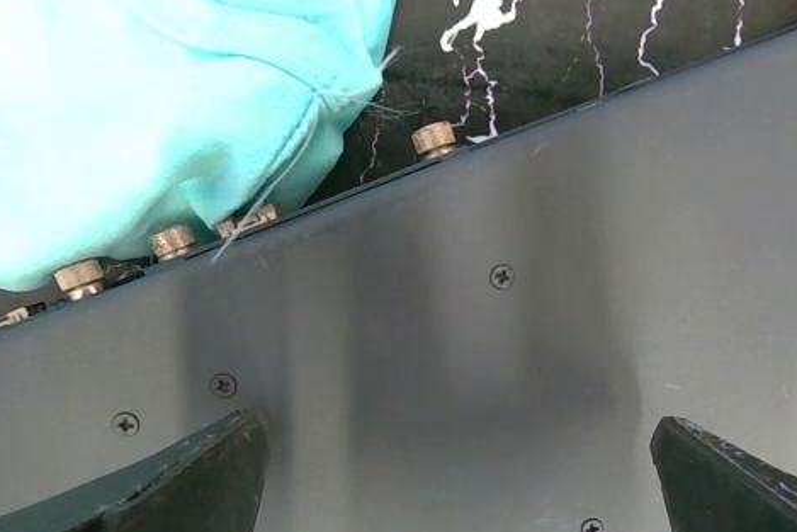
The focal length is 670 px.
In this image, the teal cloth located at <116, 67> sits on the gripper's left.
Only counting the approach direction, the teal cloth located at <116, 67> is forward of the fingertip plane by 62 millimetres.
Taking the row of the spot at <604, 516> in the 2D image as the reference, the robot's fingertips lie above it.
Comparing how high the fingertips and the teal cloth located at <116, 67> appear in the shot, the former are lower.
